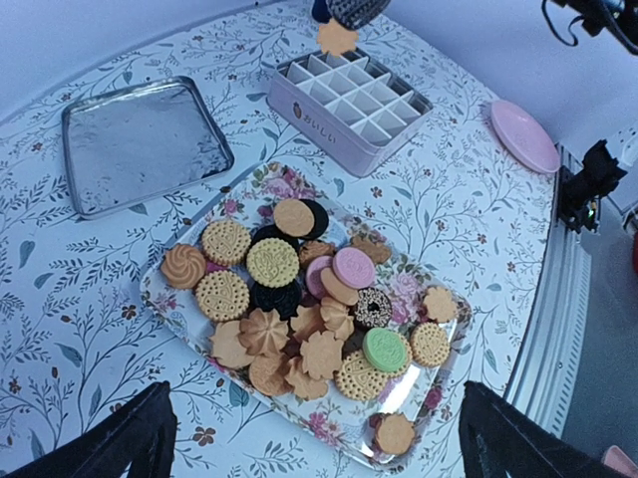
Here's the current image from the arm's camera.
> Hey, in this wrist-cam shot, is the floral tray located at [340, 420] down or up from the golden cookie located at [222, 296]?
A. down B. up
A.
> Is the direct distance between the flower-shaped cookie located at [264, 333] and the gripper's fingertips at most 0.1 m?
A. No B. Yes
A.
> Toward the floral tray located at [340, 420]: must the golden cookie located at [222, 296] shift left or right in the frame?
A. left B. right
B.
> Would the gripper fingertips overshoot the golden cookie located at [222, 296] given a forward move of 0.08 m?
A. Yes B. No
B.
